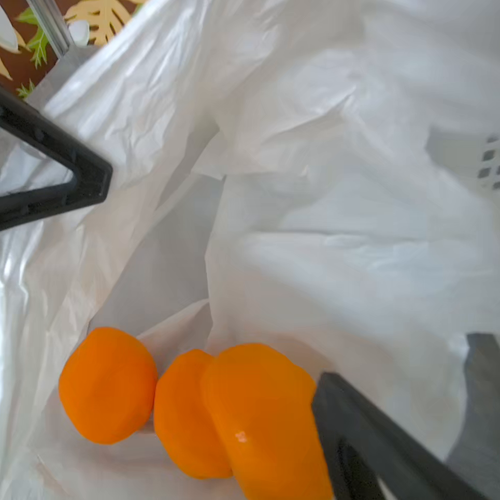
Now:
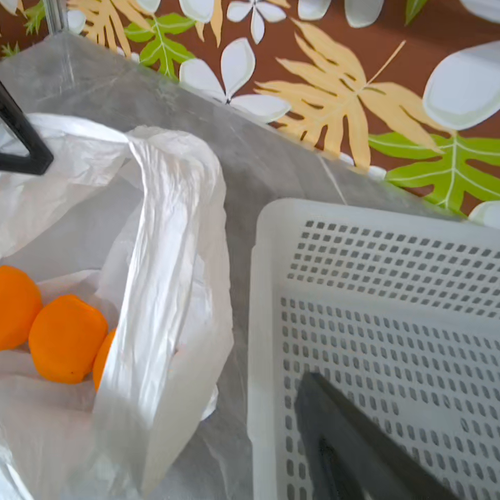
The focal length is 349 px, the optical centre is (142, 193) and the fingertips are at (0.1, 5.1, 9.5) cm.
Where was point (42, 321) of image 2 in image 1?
[164, 392]
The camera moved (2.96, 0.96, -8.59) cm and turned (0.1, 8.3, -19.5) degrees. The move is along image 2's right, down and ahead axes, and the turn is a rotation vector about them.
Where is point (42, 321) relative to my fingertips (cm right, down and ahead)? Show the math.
In image 1: (164, 392)
Lens distortion: small
Corrected for the turn = (164, 392) rotated by (-0.1, -8.3, 19.5) degrees = (45, 383)
Shift in y = 383 - 321 = 62 px
Pixels from centre = 383 - 193 = 190 px
Depth = (focal length × move down - pixels from centre × move ahead) / shift = (349 × 0.96 - 190 × (-8.59)) / 62 = (335.04 - (-1632.1)) / 62 = 1967.14 / 62 = 31.7 cm
Right of the camera ≈ -9.0 cm
Down from the camera ≈ 10.8 cm
Offset = (right, down, depth) - fingertips = (-9.0, 10.8, 31.7) - (0.1, 5.1, 9.5) = (-9.1, 5.7, 22.2) cm
Between the fingers? no
